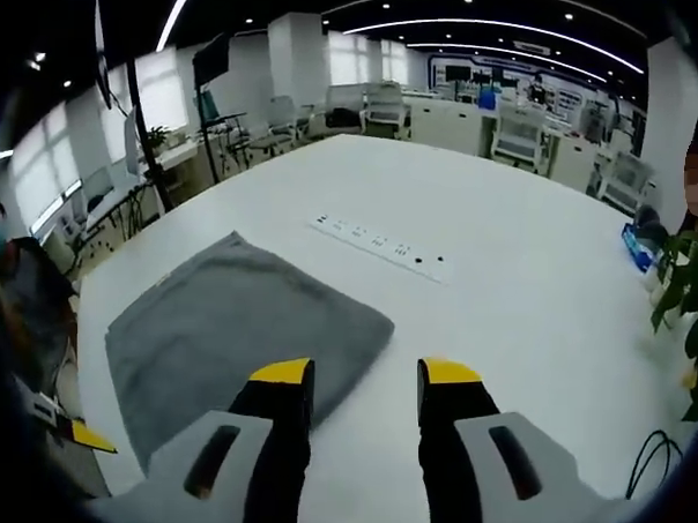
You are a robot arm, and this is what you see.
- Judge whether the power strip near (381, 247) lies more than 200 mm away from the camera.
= yes
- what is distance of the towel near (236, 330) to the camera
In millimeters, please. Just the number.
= 277
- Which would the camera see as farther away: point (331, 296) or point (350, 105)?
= point (350, 105)
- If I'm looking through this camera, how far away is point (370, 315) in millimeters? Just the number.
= 258
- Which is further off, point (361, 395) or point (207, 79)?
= point (207, 79)
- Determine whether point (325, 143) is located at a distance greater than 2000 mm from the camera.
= no
